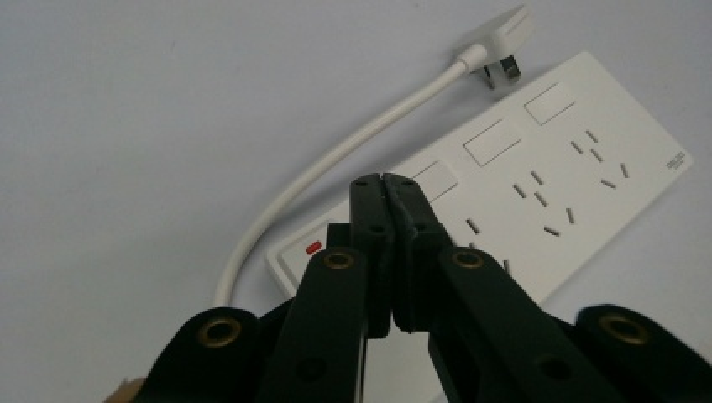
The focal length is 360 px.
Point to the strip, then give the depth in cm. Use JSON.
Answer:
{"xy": [538, 177], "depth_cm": 17.3}

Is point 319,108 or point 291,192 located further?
point 319,108

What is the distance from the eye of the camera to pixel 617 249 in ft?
0.62

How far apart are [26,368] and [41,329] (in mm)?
15

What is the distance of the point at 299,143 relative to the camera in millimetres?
192

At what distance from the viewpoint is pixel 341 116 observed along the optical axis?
0.20 m

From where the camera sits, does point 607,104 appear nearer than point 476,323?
No

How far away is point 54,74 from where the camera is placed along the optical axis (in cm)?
18.7

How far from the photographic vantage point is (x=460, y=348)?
69 millimetres

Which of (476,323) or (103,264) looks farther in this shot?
(103,264)

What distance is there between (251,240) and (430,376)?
9.4cm

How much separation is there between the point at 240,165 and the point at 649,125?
0.21 meters

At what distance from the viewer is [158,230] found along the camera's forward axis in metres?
0.17

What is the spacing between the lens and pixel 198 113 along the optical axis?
0.623 feet

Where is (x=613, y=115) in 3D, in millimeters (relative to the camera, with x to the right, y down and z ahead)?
(137, -45, 190)

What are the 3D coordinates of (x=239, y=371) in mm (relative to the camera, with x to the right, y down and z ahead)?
(-17, 25, 52)

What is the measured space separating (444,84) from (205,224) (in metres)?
0.14

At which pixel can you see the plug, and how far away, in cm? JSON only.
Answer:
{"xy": [506, 41], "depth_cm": 18.7}

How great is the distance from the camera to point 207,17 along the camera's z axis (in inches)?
8.24
